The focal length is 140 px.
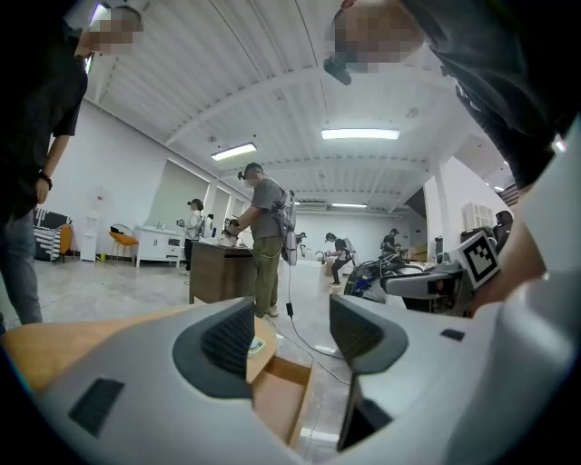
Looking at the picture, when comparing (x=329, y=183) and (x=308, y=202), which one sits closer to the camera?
(x=329, y=183)

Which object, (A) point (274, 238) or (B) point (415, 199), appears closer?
(A) point (274, 238)

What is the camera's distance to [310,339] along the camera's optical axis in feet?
3.36

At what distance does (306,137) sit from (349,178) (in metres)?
1.68

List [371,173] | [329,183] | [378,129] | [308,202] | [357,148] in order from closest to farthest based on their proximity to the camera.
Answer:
[378,129] < [357,148] < [371,173] < [329,183] < [308,202]

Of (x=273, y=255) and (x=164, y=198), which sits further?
(x=164, y=198)

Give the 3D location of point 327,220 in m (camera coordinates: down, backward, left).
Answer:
(-0.395, -4.645, -1.271)

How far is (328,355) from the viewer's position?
0.80 metres

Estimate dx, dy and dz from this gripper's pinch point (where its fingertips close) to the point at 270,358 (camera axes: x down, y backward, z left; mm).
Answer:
(333, -215, 68)

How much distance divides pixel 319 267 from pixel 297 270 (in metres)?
0.37

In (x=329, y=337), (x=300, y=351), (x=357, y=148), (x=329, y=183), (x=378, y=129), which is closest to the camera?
(x=300, y=351)

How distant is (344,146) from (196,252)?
2.84m

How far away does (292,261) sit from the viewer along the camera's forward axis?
1.29 meters

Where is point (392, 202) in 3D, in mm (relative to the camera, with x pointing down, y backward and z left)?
(-940, -3710, -3240)

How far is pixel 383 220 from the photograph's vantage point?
164.23 inches

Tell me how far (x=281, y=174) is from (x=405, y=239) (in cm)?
461.9

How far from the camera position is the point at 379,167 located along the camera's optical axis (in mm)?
2348

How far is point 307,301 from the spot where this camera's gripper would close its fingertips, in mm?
2114

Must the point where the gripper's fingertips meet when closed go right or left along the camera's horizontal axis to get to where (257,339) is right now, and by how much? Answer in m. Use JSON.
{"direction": "left", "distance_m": 0.121}

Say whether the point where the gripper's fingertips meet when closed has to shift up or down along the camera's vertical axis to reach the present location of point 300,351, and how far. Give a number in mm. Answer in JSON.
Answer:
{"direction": "down", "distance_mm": 876}

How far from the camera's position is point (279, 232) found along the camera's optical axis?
1.20m

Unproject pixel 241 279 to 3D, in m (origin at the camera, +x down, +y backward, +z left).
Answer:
(0.469, -1.257, 0.488)

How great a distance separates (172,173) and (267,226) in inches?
125.47

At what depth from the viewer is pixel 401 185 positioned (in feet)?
9.71

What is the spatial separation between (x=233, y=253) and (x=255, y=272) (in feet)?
1.51

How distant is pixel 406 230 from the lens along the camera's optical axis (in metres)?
3.95

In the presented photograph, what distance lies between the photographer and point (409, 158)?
2.01 m
